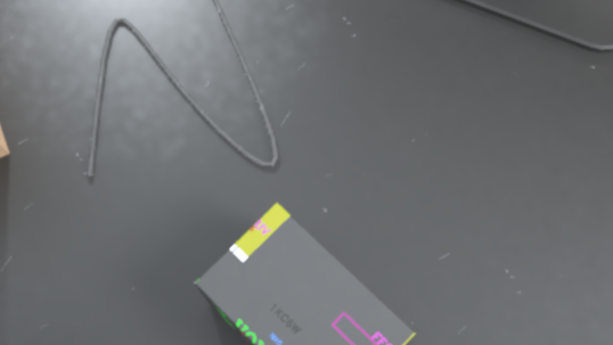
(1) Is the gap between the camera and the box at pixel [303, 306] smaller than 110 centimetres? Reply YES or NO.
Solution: YES
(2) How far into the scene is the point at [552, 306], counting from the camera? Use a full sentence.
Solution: The point at [552, 306] appears at a camera distance of 59.6 centimetres.
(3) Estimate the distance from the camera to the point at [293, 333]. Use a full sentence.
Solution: The distance between the lens and the point at [293, 333] is 52.6 centimetres.
